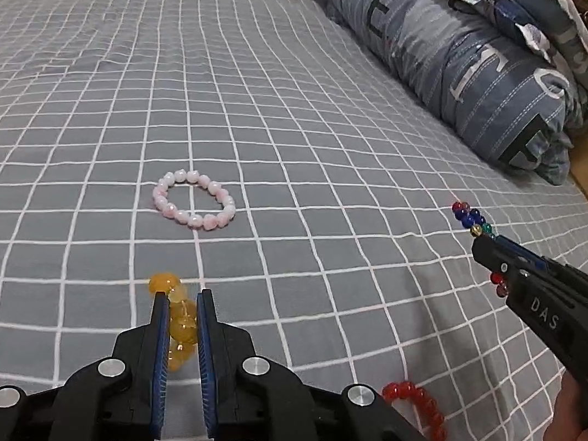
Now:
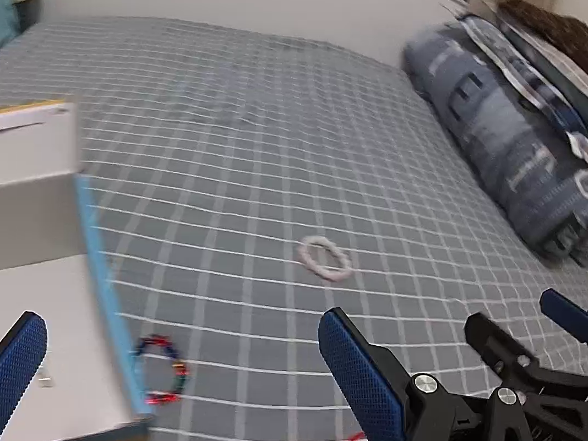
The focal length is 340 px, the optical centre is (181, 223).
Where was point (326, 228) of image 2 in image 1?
[201, 160]
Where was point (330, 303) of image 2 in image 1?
[197, 263]
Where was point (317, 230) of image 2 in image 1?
[187, 165]
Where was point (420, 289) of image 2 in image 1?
[352, 225]
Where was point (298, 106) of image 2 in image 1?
[181, 40]
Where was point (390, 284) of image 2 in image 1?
[302, 224]
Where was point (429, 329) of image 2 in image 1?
[376, 281]
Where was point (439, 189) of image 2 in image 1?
[365, 107]
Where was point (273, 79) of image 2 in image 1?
[154, 20]
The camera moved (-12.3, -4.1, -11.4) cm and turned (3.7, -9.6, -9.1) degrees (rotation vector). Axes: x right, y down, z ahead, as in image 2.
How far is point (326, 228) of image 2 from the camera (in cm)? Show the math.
Same point in image 1: (201, 160)
Lens distortion: too large to triangulate
Depth ~ 45.5 cm
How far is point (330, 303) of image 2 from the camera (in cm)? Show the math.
Same point in image 1: (197, 263)
Lens distortion: too large to triangulate
Depth ~ 35.9 cm
